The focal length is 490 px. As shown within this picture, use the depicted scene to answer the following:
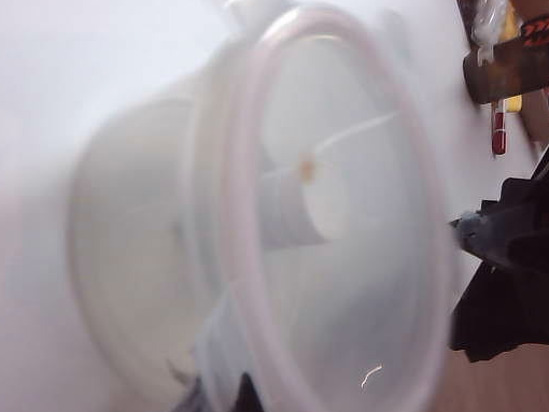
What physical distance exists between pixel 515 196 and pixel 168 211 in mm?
215

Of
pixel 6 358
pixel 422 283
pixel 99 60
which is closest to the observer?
pixel 6 358

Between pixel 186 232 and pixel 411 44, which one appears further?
pixel 411 44

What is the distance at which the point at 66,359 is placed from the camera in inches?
6.54

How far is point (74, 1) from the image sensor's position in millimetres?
190

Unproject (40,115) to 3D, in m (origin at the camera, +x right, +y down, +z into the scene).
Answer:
(-0.082, -0.032, 0.171)

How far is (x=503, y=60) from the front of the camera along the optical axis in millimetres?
612

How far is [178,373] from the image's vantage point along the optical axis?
0.662ft

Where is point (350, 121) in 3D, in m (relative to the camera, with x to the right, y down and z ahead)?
(0.033, -0.037, 0.213)

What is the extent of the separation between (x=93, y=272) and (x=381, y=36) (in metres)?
0.354

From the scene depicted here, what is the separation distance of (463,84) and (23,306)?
23.80 inches

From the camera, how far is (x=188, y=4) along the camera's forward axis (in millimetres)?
242

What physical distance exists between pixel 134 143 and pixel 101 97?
0.022 metres

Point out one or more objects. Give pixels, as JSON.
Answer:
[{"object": "lid", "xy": [333, 228]}]

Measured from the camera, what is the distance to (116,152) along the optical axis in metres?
0.194

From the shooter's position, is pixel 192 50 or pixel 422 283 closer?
pixel 422 283

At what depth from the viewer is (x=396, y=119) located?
22.0 centimetres

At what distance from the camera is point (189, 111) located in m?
0.230
